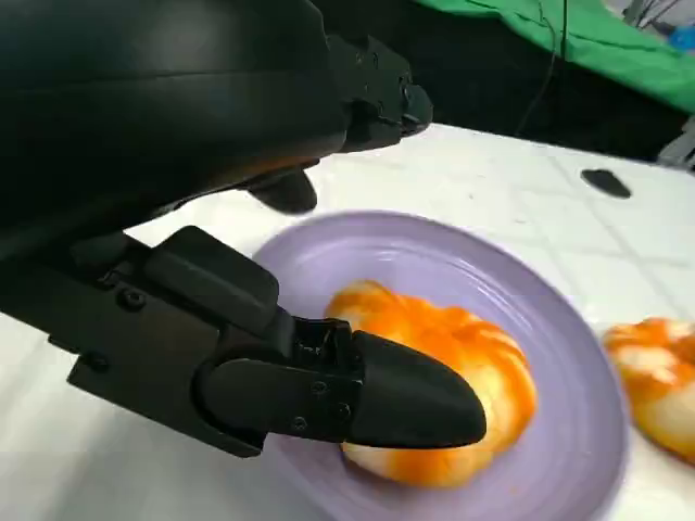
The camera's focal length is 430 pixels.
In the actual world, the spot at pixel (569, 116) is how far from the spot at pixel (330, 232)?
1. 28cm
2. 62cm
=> 2.
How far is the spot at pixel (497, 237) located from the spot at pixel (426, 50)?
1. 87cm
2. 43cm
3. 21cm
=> 2.
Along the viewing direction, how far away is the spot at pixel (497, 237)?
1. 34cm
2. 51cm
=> 1.
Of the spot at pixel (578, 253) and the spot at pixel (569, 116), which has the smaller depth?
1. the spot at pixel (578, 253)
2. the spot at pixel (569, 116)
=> 1.
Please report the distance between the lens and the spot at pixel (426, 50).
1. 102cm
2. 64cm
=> 2.
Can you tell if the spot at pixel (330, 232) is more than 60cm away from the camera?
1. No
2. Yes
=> 1.
